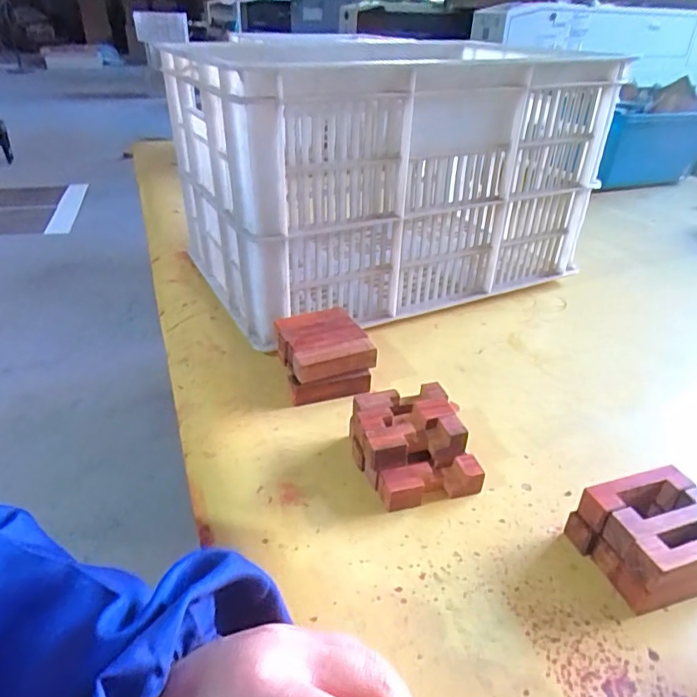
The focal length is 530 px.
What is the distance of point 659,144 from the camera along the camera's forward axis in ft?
3.46

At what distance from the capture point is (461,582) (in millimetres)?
340

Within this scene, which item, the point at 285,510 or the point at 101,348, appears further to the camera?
the point at 101,348

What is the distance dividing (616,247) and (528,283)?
0.712 feet

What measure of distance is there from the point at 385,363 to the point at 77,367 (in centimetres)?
153.7

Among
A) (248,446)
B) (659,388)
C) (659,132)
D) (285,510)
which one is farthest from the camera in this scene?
(659,132)

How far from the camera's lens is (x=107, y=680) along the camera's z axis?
18.0cm

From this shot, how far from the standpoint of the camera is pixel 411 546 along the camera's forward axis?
0.36 meters

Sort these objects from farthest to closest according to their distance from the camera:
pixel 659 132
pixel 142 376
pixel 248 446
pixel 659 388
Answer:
pixel 142 376 → pixel 659 132 → pixel 659 388 → pixel 248 446

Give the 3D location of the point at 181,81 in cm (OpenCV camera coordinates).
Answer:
(-17.8, -28.5, 56.6)

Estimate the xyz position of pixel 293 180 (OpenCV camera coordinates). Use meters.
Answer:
(-0.051, -0.155, 0.489)

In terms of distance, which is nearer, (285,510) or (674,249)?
(285,510)

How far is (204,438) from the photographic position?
451 millimetres

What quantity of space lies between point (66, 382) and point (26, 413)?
0.15m

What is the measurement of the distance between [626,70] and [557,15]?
200.4 cm

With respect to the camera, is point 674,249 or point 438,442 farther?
point 674,249

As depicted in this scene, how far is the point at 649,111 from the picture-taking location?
101.5cm

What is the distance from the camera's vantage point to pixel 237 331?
0.58m

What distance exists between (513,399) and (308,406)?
0.19 meters

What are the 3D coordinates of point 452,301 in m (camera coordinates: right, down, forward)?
(0.126, -0.057, 0.644)

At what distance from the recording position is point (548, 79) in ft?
1.75

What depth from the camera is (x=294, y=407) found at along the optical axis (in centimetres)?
48.4

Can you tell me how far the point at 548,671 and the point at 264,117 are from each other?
0.44 meters
